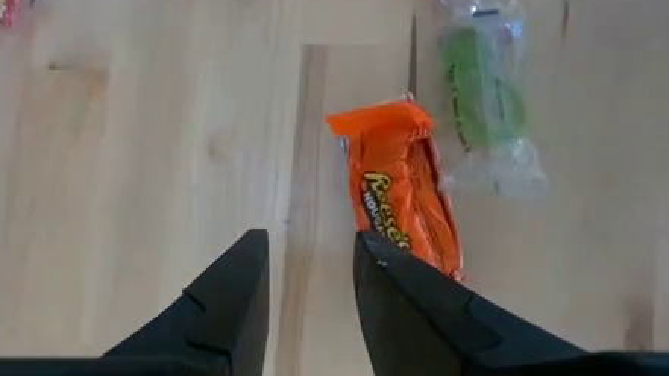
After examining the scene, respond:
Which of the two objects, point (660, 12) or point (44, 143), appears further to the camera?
point (44, 143)

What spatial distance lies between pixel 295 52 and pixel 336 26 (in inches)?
0.77

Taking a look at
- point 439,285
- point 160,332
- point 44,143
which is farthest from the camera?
point 44,143

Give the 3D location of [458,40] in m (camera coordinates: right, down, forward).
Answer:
(0.047, -0.057, 0.194)

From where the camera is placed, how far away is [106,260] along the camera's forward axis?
8.05 inches

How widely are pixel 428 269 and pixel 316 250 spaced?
0.110 metres

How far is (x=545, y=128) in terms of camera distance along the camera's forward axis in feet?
0.625

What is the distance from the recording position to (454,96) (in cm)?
18.9

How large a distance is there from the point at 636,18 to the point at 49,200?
0.248 m

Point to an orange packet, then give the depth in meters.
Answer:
(404, 200), 0.174 meters

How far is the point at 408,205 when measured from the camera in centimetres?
17.4

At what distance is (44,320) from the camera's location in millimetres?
205

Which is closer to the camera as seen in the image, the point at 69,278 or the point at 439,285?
the point at 439,285

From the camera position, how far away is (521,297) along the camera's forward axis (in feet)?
0.616

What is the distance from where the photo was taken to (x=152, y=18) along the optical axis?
0.210 metres

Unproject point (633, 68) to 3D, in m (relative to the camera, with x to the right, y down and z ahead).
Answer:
(0.107, -0.043, 0.190)

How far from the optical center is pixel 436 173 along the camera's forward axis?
0.616 ft

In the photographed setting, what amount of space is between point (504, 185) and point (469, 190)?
0.012 metres
